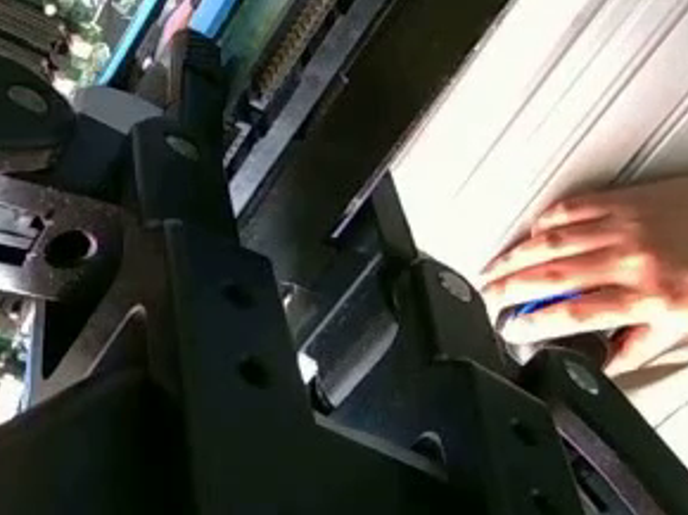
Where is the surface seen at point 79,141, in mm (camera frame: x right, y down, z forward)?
(-34, -15, 116)

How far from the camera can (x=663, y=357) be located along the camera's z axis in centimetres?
72.7

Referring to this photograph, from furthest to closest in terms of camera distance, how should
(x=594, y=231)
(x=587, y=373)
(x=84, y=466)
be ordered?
(x=594, y=231), (x=587, y=373), (x=84, y=466)

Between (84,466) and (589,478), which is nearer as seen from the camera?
(84,466)

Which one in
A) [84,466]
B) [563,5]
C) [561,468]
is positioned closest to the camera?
[84,466]

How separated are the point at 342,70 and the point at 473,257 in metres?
0.440

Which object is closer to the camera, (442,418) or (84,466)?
(84,466)

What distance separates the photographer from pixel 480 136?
0.518 m

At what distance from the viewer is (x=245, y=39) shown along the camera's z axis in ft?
0.483

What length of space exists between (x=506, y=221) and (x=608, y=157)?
64mm

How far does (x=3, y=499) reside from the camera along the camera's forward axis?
0.222 ft

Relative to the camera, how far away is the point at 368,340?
0.441 feet

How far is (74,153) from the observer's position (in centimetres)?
11.3

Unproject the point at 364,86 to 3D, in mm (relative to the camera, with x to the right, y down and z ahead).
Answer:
(3, -24, 130)

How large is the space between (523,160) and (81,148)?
0.437 m

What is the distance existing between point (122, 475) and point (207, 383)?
0.011 meters

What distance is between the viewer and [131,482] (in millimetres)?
75

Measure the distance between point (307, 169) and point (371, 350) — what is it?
27mm

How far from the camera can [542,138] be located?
52.5cm

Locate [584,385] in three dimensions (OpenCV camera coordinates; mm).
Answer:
(30, 16, 127)

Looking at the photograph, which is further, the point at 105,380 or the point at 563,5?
the point at 563,5

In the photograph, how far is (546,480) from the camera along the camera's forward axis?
0.312 feet
